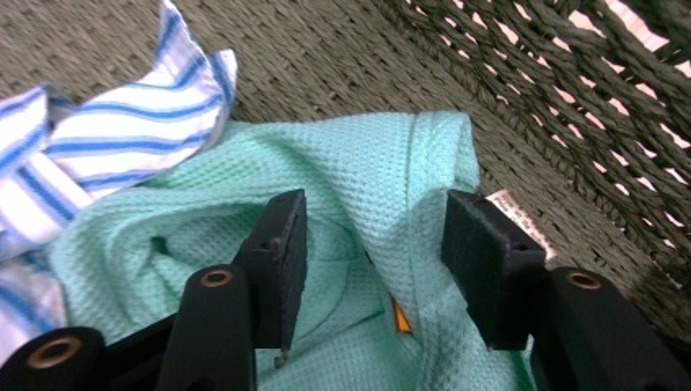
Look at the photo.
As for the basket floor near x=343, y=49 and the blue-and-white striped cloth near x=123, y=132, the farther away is the basket floor.
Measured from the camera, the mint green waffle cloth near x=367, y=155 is 0.101 m away.
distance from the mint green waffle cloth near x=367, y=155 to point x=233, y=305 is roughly 0.056 m
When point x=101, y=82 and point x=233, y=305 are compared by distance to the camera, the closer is point x=233, y=305.
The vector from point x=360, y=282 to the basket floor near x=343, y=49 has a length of 0.101 m.
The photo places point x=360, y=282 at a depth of 0.133 m.
